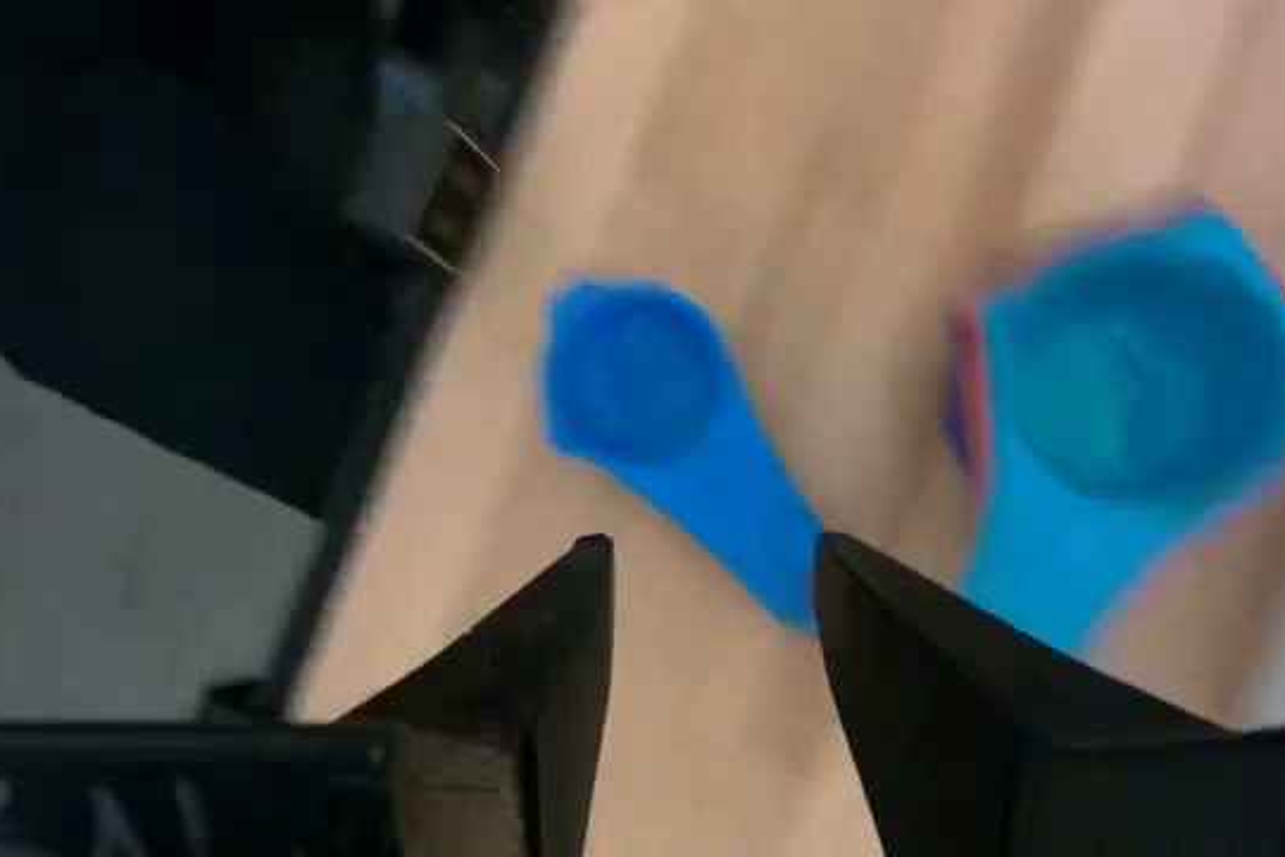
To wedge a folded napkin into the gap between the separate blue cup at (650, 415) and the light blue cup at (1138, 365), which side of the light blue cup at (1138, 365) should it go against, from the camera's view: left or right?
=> left
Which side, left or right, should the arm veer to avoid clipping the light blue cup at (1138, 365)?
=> left
